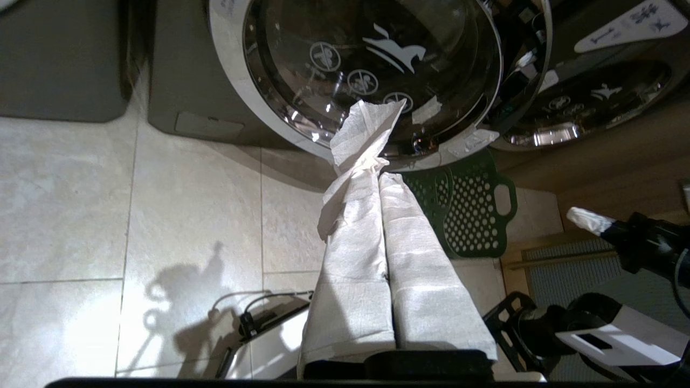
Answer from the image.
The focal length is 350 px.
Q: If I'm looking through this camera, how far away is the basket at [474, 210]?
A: 123.1 cm
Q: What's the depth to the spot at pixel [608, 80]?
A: 91.2 cm
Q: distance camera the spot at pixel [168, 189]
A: 96.8 cm
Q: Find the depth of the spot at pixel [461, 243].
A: 125.3 cm
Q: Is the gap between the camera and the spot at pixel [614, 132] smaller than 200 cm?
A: yes
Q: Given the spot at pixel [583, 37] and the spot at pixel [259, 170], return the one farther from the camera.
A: the spot at pixel [259, 170]
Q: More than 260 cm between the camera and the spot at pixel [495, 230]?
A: no
